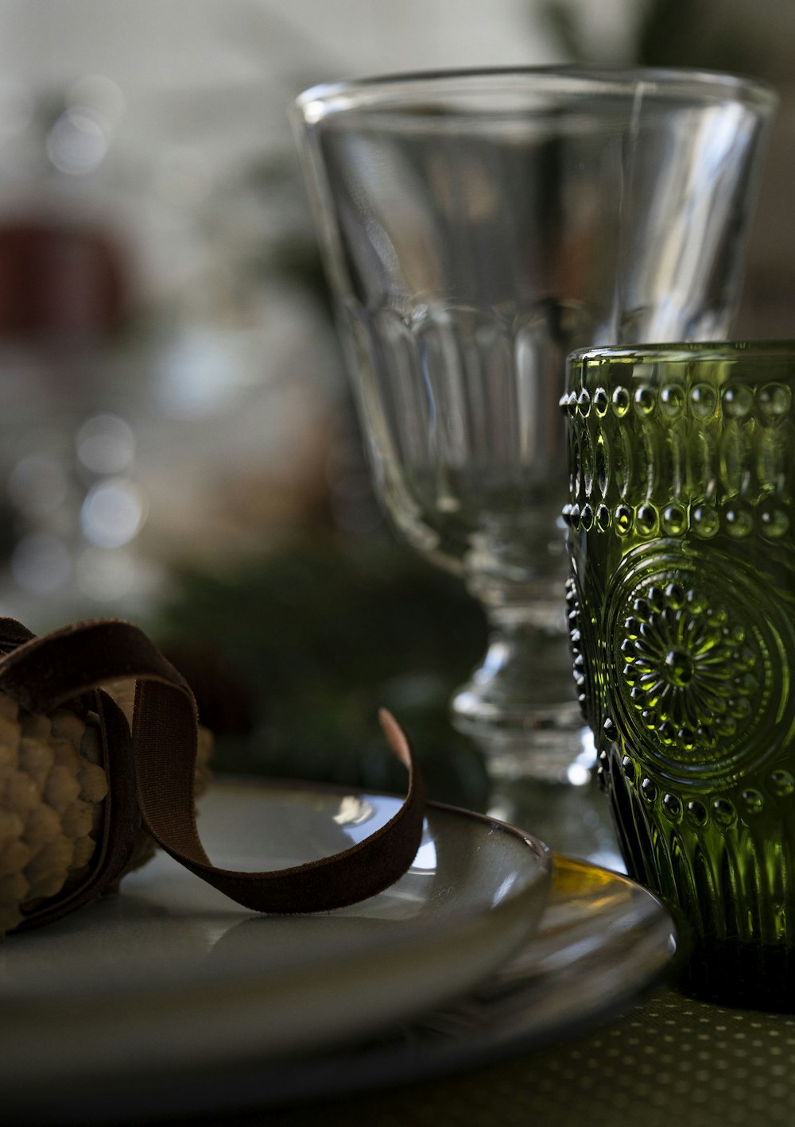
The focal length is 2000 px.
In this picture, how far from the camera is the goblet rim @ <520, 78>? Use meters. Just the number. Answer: 0.360
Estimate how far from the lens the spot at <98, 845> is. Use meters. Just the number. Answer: 0.267
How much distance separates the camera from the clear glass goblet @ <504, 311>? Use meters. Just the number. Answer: 0.372
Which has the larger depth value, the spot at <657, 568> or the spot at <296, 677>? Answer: spot at <296, 677>
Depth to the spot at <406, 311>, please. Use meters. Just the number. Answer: 0.375
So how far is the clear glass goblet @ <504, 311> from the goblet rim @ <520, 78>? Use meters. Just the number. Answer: 0.042
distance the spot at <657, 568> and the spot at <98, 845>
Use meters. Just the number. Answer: 0.084
